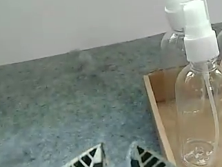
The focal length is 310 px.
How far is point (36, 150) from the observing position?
32.4 centimetres

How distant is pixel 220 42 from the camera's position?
0.278m

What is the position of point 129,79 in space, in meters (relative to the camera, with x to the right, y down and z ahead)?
(0.023, -0.005, 0.399)

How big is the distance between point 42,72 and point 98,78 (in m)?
0.087

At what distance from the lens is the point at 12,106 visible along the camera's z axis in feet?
1.288

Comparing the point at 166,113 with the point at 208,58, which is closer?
the point at 208,58

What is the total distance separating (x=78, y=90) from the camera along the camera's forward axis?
1.308 ft

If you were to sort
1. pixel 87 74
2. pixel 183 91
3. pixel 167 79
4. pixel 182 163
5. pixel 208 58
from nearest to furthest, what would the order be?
pixel 208 58 → pixel 183 91 → pixel 182 163 → pixel 167 79 → pixel 87 74

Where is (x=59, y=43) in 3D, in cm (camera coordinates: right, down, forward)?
(-7.7, -5.9, 47.1)

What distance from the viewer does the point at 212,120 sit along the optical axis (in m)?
0.244

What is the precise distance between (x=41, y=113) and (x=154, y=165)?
0.283 metres

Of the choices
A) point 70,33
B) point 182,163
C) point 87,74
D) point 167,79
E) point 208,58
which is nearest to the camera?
point 208,58

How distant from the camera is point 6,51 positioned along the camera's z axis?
471 millimetres

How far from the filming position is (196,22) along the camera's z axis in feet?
0.692

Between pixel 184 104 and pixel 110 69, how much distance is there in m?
0.194

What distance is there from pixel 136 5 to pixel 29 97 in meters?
0.195

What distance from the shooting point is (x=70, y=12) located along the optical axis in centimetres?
44.6

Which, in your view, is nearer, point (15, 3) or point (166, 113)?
point (166, 113)

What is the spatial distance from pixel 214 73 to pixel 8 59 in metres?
0.341

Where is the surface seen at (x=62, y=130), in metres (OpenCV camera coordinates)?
(-0.054, 0.052, 0.342)

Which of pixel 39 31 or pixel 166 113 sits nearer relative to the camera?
pixel 166 113

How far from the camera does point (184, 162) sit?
0.279 m

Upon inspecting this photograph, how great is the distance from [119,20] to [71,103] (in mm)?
154
